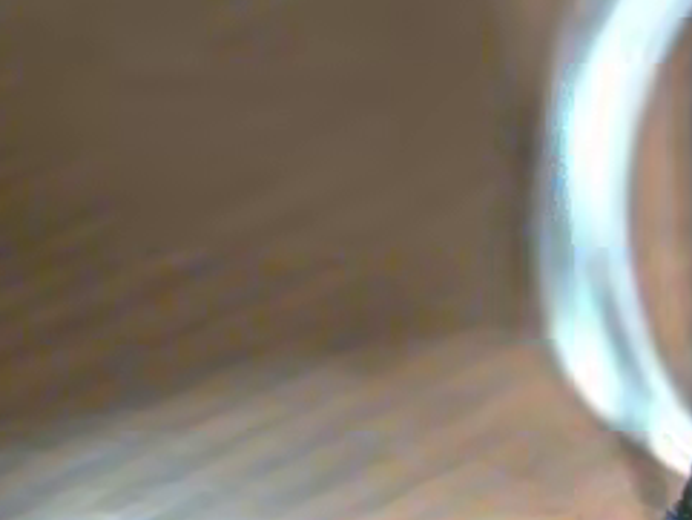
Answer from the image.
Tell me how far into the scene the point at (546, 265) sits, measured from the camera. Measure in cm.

12.7 cm

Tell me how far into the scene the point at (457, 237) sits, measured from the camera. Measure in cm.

12.1 cm

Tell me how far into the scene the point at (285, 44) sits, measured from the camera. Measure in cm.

10.8 cm

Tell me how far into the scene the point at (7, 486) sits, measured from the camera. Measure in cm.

10.2 cm

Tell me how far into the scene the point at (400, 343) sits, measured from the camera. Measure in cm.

12.0 cm

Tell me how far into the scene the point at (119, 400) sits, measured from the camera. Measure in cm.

10.6 cm

